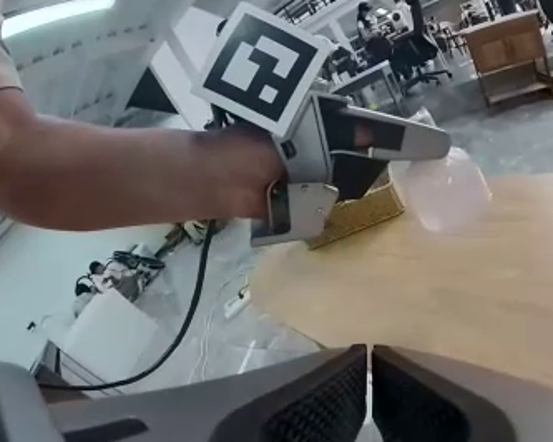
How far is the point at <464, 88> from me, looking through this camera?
1844 mm
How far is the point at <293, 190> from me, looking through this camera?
186 mm
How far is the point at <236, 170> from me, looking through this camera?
190 mm
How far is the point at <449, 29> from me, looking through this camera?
3637 mm
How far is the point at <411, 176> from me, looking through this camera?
199 mm
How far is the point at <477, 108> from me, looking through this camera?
1841 mm
